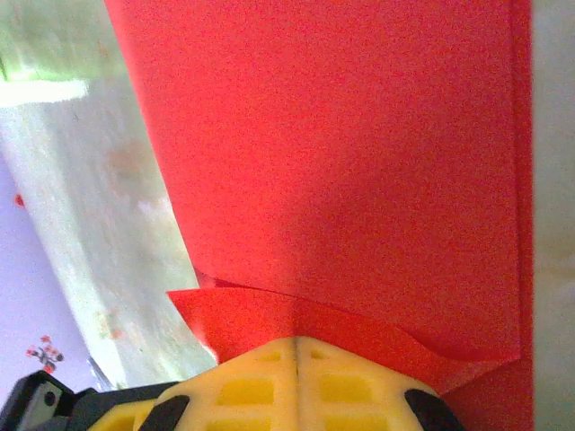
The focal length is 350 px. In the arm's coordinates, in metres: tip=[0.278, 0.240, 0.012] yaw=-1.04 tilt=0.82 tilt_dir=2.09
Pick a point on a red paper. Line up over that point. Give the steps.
Red paper: at (342, 143)
Going straight down, the gripper lands at: (303, 348)
Error right in the picture ≈ 0.012 m
Error up in the picture ≈ 0.058 m
Picture right, in the arm's axes = (cos(yaw), sin(yaw)) = (cos(-1.04), sin(-1.04)) = (0.506, -0.862)
Picture up, in the arm's axes = (-sin(yaw), cos(yaw)) = (0.862, 0.506)
Move = error right × picture right + error up × picture up = 0.012 × (0.506, -0.862) + 0.058 × (0.862, 0.506) = (0.056, 0.019) m
Target = tip + move = (0.278, 0.240) + (0.056, 0.019) = (0.334, 0.259) m
Length of the move = √(0.056² + 0.019²) = 0.059 m
Lined up before the move (within 0.02 m)? 0.059 ≥ 0.02, so no
